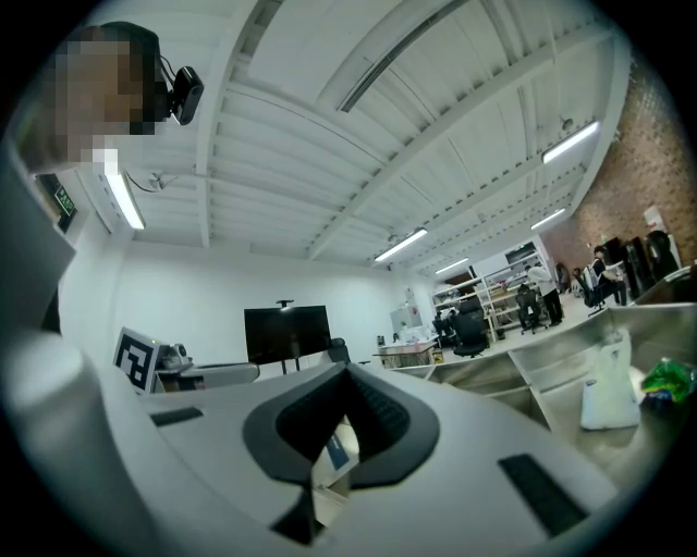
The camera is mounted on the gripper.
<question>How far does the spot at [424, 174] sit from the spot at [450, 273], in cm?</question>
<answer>427 centimeters</answer>
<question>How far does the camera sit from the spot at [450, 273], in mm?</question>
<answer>5141 millimeters</answer>
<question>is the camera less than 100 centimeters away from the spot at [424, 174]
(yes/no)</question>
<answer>no</answer>
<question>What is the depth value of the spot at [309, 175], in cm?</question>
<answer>171 centimeters</answer>
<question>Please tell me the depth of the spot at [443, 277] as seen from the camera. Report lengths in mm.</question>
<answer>5308 millimeters</answer>
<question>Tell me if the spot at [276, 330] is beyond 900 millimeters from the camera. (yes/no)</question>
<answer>yes</answer>
